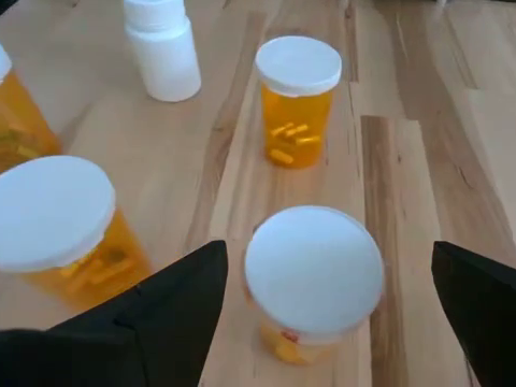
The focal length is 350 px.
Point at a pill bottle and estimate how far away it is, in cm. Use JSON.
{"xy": [297, 59], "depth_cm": 18.2}
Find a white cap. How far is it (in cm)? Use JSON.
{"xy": [39, 214], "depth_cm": 11.8}
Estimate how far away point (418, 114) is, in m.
0.265
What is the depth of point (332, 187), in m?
0.217
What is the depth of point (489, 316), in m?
0.079
